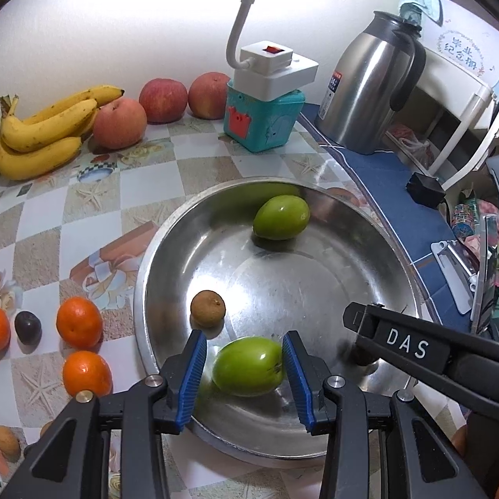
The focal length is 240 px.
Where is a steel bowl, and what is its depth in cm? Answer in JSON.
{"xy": [386, 248], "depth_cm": 20.0}
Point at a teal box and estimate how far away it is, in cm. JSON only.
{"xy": [262, 120], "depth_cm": 22.9}
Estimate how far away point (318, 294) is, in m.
0.198
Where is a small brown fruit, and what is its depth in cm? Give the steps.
Position in the image: (208, 308)
Endpoints: (195, 296), (220, 321)
Size in the image = √((220 - 195)² + (321 - 296)²) = 35 px
Physical size ≈ 2.4 cm
Depth = focal length × physical size / size in the image = 240 × 2.4 / 35 = 16.5 cm
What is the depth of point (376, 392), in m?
0.154
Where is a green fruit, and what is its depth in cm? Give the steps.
Position in the image: (282, 217)
Endpoints: (281, 194), (281, 240)
Size in the image = 240 - 194 = 46 px
Physical size ≈ 4.0 cm
Depth = focal length × physical size / size in the image = 240 × 4.0 / 46 = 20.9 cm
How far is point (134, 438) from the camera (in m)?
0.048
